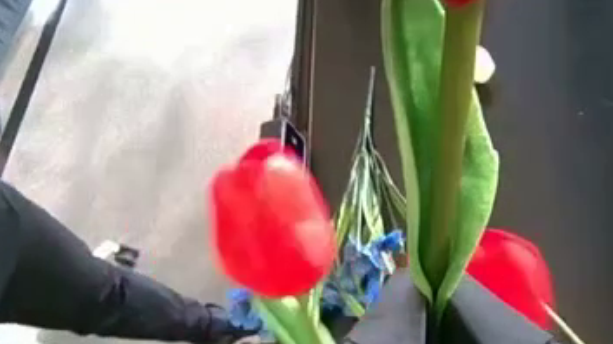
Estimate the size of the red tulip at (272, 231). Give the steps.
Real size ≈ 4.7 cm
Edges: (252, 149), (288, 294)
Apparent size = sqrt((288 - 252)^2 + (294 - 149)^2) = 149 px
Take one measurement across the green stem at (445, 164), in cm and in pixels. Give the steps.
Real size ≈ 4.5 cm
Edges: (431, 285), (465, 4)
Apparent size = sqrt((465 - 431)^2 + (285 - 4)^2) = 283 px
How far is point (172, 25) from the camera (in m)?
2.173
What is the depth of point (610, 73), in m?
0.519
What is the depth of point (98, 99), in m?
2.078
